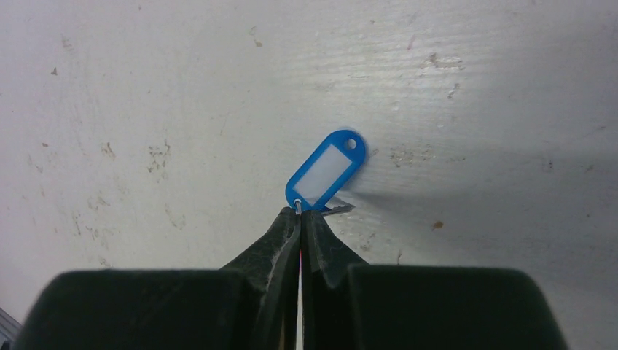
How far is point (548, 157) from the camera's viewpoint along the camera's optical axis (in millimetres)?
122

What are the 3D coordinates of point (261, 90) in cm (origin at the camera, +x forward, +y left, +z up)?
(18.1, 2.6, 4.8)

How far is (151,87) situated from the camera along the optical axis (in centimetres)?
22.7

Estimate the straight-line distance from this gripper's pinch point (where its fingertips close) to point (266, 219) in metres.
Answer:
0.059

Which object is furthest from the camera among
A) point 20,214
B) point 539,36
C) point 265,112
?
point 20,214

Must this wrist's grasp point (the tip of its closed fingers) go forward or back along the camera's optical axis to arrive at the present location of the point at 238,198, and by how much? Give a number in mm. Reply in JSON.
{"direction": "forward", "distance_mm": 61}

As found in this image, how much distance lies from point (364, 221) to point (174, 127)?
0.488 feet

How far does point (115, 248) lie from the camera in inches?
12.35

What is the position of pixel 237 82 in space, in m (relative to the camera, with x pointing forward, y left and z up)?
(0.188, 0.041, 0.054)

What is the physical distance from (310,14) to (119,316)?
6.18 inches

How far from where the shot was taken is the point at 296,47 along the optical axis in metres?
0.163

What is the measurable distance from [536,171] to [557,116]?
0.073 ft

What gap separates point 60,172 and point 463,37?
390 mm

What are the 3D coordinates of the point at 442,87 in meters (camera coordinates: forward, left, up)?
(0.134, -0.058, 0.037)

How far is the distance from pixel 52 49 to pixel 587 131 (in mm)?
383

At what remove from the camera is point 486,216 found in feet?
0.453

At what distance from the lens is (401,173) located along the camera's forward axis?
15.2 cm

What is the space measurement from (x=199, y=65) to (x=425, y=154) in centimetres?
14.7

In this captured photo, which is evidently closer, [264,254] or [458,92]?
[264,254]

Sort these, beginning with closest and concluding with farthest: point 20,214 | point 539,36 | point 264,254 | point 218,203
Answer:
point 264,254 < point 539,36 < point 218,203 < point 20,214

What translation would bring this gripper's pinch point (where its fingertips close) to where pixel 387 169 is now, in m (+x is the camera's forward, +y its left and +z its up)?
(0.006, -0.042, 0.021)

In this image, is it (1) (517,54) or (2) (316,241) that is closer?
(2) (316,241)

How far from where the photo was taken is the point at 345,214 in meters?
0.173

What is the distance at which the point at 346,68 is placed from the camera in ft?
0.502

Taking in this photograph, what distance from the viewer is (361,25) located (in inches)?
5.70

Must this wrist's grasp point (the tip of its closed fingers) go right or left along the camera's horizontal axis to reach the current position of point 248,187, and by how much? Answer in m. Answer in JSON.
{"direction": "left", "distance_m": 0.035}

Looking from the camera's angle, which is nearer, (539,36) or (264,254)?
(264,254)
